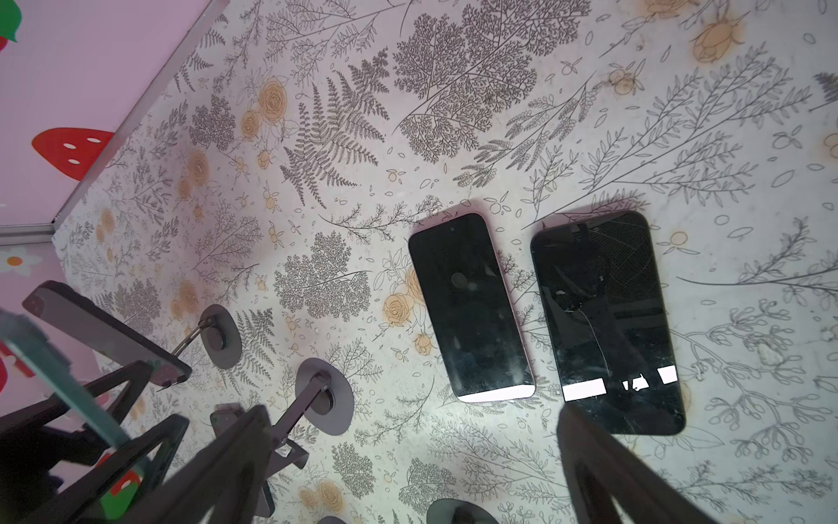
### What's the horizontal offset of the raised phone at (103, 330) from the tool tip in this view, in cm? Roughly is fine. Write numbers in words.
left: thirty-one centimetres

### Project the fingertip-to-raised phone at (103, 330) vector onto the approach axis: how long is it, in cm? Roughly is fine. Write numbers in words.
sixteen centimetres

